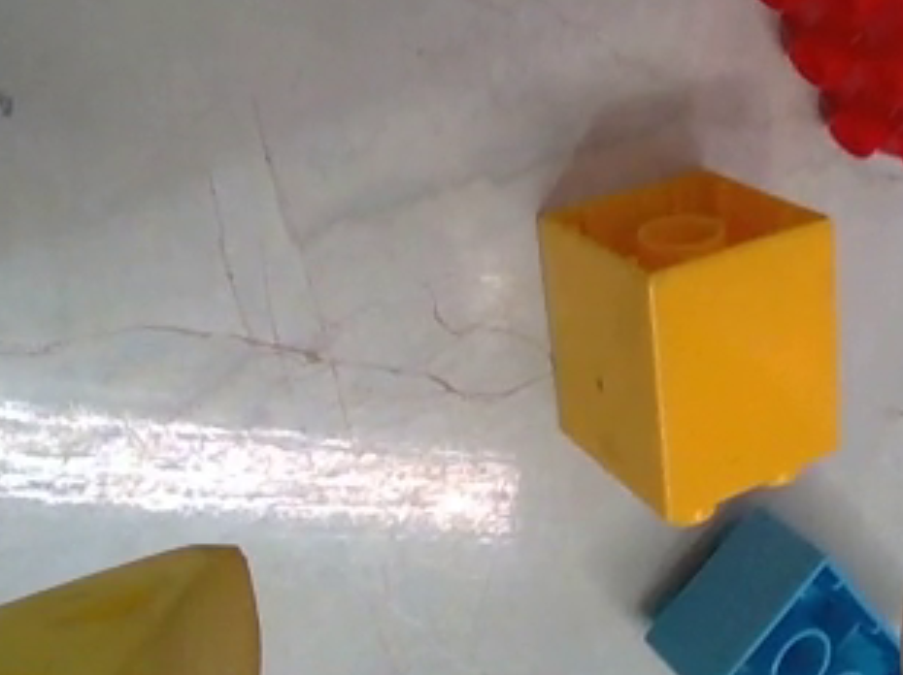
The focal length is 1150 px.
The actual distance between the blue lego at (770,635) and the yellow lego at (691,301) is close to 76 mm.
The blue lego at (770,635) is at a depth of 194 mm.
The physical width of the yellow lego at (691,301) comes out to 43 mm.
